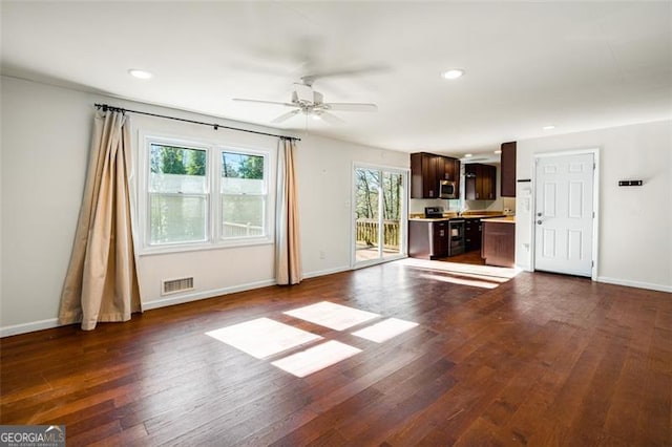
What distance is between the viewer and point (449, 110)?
164 inches

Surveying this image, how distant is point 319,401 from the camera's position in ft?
7.09

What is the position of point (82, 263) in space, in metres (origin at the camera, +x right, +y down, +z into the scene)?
(-2.72, 0.43, 3.52)

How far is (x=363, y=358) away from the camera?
276 centimetres

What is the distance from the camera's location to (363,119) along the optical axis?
15.1 ft

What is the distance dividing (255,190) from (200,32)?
2.94 metres

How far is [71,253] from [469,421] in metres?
4.04

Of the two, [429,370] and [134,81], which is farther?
[134,81]

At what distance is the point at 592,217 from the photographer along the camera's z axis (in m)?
5.39

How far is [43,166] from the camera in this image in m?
3.35

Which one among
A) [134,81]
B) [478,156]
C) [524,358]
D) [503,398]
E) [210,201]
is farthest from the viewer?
[478,156]

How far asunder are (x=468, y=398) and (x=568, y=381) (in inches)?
33.0

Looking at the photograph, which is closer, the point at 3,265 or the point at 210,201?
the point at 3,265

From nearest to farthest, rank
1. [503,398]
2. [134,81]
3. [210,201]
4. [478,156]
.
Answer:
[503,398]
[134,81]
[210,201]
[478,156]

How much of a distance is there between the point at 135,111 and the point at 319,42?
2656 mm

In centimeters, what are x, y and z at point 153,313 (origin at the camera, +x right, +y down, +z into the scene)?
(-219, 108, 393)

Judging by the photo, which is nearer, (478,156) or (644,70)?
(644,70)

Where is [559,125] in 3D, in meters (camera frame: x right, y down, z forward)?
(3.41, -1.50, 5.01)

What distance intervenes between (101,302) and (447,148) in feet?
21.8

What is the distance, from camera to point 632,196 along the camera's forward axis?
5.04 metres

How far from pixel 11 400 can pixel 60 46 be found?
2570 millimetres

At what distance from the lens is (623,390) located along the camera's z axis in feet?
7.46

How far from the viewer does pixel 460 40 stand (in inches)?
94.1
